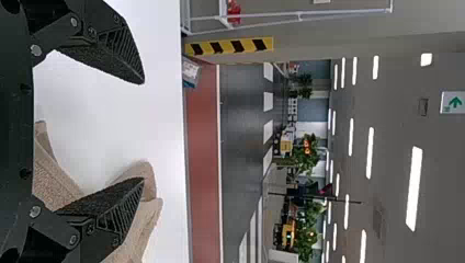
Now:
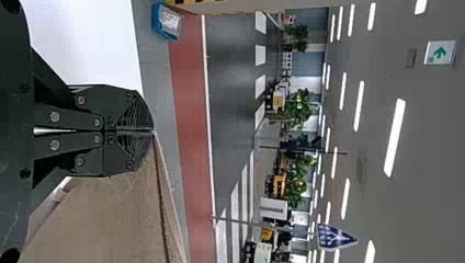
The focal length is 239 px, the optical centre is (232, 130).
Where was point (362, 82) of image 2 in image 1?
[372, 129]
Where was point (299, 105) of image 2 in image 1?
[307, 150]
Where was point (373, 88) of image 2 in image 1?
[385, 135]
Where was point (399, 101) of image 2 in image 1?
[415, 149]
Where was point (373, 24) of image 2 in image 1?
[377, 74]
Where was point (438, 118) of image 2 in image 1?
[463, 169]
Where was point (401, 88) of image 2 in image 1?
[417, 136]
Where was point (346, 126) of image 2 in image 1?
[357, 173]
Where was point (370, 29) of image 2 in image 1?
[374, 78]
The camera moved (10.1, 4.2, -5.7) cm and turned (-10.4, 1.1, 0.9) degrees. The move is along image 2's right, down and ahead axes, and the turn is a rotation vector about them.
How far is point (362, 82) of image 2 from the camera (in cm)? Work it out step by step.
In image 1: (372, 129)
Lens distortion: small
Without the rotation = (372, 129) rotated by (10.4, -1.1, -0.9) degrees = (368, 83)
Shift in x = 368 − 362 = 6 px, too small to triangulate
Depth ≈ 572.5 cm
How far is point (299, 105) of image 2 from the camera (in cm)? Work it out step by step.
In image 1: (307, 150)
Lens distortion: small
Without the rotation = (307, 150) rotated by (10.4, -1.1, -0.9) degrees = (302, 105)
Shift in x = 302 − 299 = 3 px, too small to triangulate
Depth ≈ 914.9 cm
